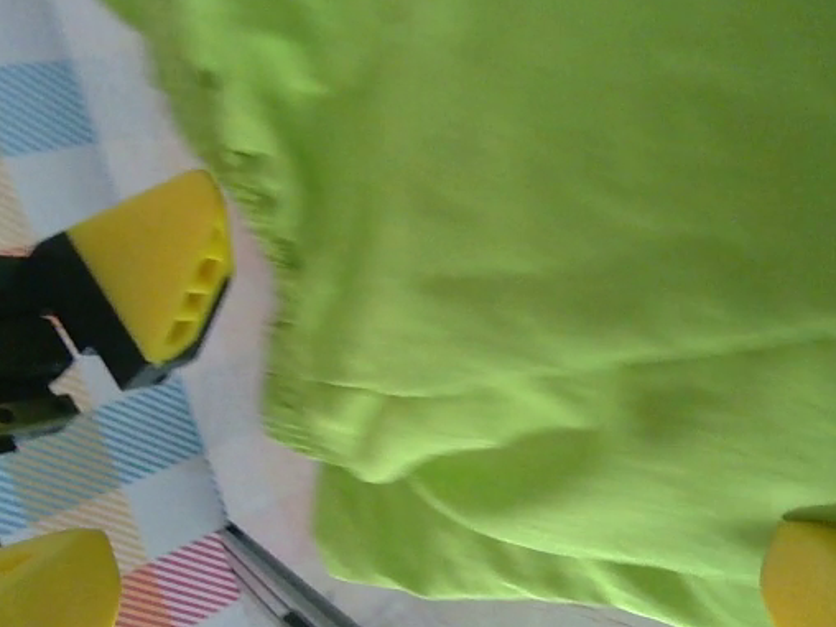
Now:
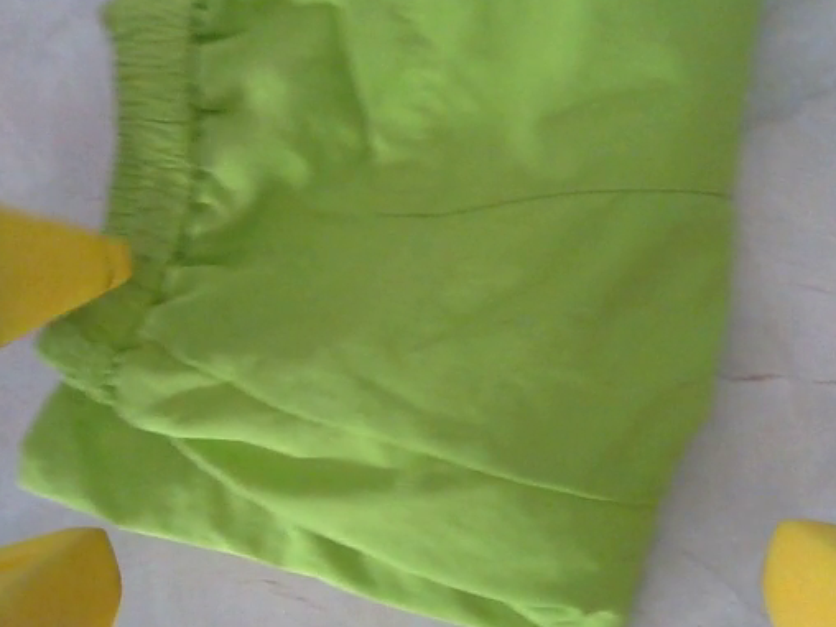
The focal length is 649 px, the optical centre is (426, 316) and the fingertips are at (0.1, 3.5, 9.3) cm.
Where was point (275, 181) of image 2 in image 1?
[283, 102]
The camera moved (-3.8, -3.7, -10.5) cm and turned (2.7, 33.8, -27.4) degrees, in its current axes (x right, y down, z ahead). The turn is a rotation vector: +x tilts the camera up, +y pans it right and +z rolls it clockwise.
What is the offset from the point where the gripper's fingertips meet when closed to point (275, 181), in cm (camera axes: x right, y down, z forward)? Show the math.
Match in image 1: (283, 102)
Lens distortion: small
Corrected for the turn = (283, 102) rotated by (-2.7, -33.8, 27.4) degrees = (-48, -88)
Shift in x = -48 - 275 = -323 px
Pixels from centre = -48 - 426 = -474 px
Depth = (focal length * move right - pixels from centre * move ahead) / shift = (649 * (-3.8) - (-474) * (-10.5)) / (-323) = (-2466.2 - 4977) / (-323) = -7443.2 / (-323) = 23.0 cm
Right of the camera = (x - centre x) * depth / focal length = (275 - 426) * 23.0 / 649 = -5.4 cm
Down from the camera = (y - centre y) * depth / focal length = (181 - 316) * 23.0 / 649 = -4.8 cm
Offset = (right, down, depth) - fingertips = (-5.4, -4.8, 23.0) - (0.1, 3.5, 9.3) = (-5.5, -8.3, 13.7) cm
Between the fingers? no
